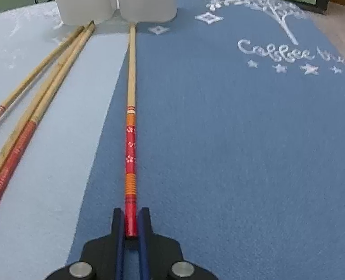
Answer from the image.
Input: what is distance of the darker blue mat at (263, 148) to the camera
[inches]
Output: About 6.4 in
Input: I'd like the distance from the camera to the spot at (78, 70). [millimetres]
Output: About 223 mm
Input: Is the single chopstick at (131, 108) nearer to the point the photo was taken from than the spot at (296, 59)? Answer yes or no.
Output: Yes
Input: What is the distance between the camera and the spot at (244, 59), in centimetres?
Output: About 23.1 cm
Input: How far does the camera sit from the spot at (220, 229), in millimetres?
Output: About 128 mm
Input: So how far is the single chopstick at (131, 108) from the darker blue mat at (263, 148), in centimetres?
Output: About 8.9 cm
